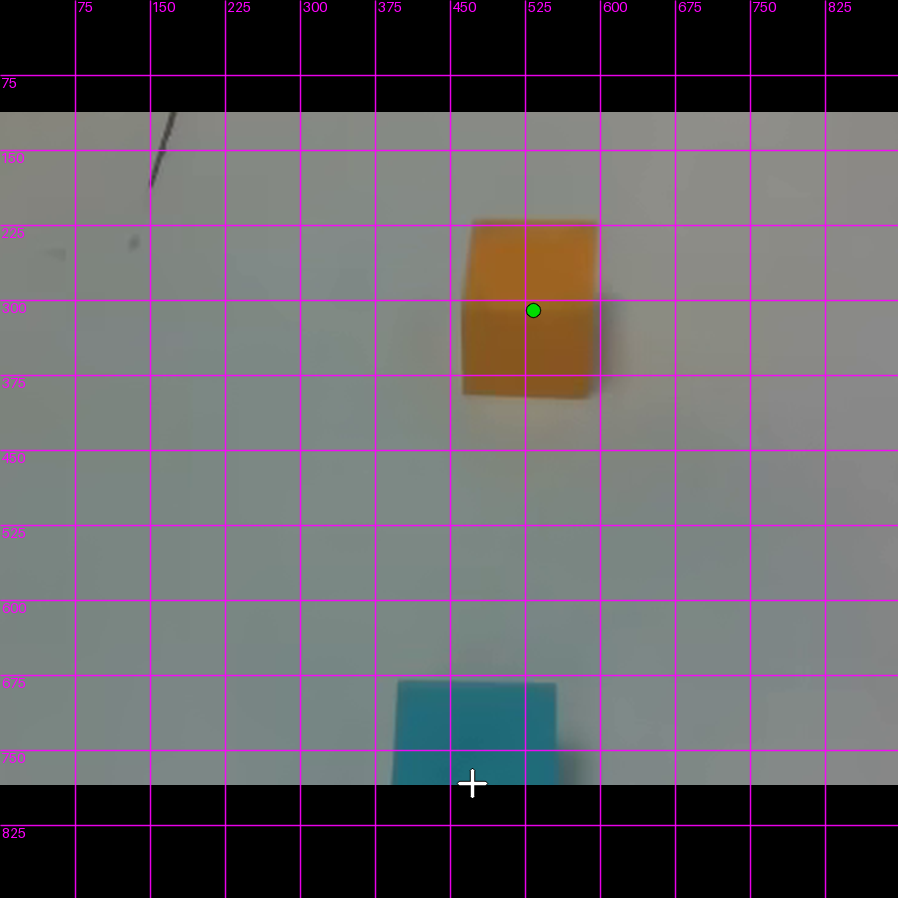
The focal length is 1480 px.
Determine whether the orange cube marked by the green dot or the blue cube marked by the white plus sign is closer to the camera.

the blue cube

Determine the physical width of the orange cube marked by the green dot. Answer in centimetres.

4.0cm

